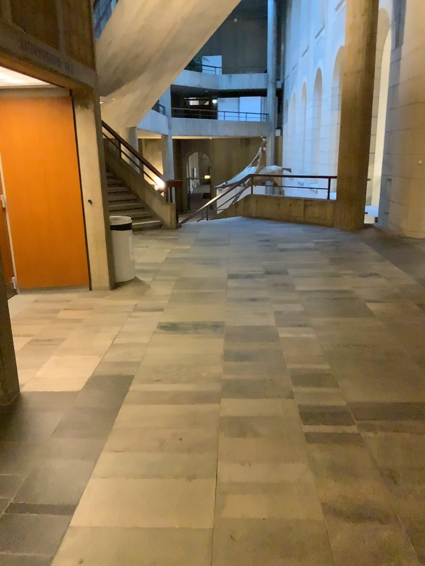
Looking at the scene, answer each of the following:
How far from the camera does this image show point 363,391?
2941 mm

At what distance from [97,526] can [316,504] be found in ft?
3.01

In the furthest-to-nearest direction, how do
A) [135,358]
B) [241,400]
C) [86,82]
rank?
1. [86,82]
2. [135,358]
3. [241,400]

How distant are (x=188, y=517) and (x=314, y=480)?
605 mm

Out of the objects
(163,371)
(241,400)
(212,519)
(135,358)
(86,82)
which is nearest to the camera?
(212,519)

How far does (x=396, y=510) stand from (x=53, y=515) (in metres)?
1.44

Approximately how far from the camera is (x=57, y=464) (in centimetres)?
229

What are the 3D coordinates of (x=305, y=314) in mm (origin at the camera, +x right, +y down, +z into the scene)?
(860, 341, 4305)

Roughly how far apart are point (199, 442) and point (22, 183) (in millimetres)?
3569

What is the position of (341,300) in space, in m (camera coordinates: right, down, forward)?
(1.28, 0.24, 4.65)

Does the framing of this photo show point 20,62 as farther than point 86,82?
No

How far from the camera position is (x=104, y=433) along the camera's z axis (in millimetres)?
2549

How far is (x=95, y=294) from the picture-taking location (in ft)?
16.3

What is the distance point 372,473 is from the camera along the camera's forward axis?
2.18m

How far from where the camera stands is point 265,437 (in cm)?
247

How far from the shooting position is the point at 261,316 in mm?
4266

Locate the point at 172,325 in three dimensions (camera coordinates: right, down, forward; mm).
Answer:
(-339, 420, 4094)

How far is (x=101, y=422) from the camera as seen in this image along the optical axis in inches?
104

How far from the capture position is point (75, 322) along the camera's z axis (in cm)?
416

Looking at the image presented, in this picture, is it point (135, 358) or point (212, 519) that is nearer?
point (212, 519)

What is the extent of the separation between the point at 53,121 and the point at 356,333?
357 centimetres

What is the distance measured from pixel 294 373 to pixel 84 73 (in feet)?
10.4
